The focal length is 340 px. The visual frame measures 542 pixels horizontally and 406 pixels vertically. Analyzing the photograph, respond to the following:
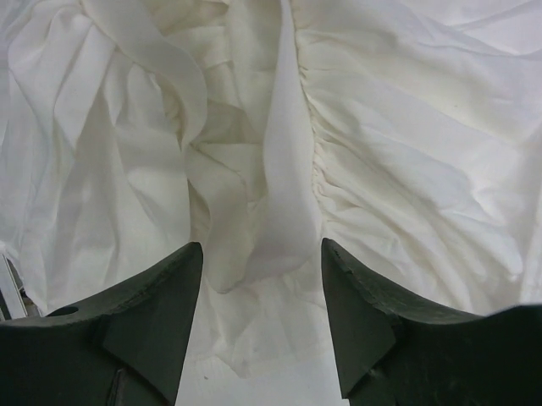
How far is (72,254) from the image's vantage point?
19.8 centimetres

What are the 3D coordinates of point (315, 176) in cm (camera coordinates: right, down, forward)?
(2.5, -1.7, 19.7)

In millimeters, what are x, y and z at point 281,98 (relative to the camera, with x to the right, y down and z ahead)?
(5, -59, 184)

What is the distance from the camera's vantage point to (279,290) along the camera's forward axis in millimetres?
219

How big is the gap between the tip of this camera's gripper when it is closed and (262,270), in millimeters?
62

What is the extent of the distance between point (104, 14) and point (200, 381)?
224 millimetres

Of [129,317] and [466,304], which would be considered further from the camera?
[466,304]

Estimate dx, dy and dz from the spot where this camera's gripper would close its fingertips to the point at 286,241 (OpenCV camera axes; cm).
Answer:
(1.3, 0.2, 4.5)

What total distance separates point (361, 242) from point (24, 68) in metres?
0.201

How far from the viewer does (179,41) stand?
184mm

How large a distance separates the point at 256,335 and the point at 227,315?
2.3cm

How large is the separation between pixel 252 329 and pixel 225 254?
0.177 ft

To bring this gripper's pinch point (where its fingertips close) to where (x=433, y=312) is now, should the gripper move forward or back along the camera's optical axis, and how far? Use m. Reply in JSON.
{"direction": "back", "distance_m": 0.078}

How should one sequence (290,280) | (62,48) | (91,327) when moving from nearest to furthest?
1. (91,327)
2. (62,48)
3. (290,280)

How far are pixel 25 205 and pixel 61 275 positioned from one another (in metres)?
0.047

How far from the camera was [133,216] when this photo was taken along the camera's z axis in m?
0.195

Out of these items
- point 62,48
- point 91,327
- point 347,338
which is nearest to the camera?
point 91,327

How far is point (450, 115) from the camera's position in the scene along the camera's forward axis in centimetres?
18.9

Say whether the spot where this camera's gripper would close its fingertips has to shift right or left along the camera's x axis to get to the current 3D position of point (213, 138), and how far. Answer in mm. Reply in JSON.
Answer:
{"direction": "left", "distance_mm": 30}

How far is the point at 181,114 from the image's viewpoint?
0.191m

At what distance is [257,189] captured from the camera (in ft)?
0.662

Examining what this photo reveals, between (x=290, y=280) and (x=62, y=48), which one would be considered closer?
(x=62, y=48)

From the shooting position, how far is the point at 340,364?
0.112m

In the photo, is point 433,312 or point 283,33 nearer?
point 433,312

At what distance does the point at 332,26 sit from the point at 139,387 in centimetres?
19.0

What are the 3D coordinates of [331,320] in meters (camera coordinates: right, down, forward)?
(0.023, 0.044, 0.129)

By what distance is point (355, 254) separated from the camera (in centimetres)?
19.0
